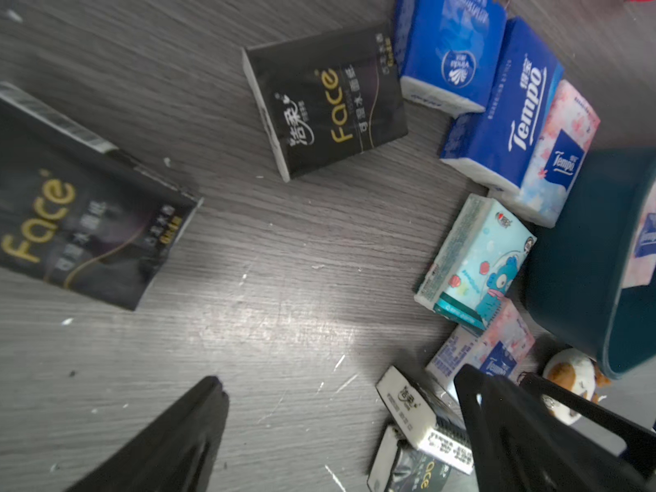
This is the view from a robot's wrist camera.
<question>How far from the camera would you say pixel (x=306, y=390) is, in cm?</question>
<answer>17.0 centimetres</answer>
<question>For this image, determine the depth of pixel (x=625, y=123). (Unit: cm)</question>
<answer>22.6 centimetres</answer>
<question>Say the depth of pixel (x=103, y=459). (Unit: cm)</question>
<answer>13.8 centimetres</answer>
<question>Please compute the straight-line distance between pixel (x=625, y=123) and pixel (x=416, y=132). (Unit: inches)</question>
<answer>9.2 inches</answer>
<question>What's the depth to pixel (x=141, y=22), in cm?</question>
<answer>10.3 centimetres</answer>
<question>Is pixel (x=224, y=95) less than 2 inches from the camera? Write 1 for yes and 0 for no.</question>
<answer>0</answer>
